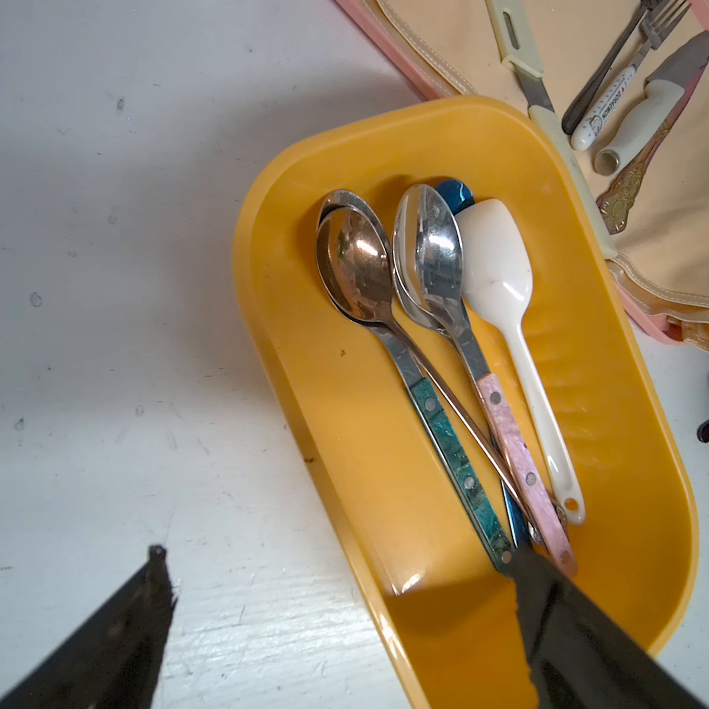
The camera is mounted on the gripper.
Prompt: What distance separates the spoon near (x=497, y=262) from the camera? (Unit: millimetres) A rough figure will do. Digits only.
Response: 211

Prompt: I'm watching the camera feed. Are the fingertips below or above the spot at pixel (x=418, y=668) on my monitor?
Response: above

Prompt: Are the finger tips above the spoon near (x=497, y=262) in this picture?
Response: no

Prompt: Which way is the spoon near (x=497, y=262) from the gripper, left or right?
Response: right

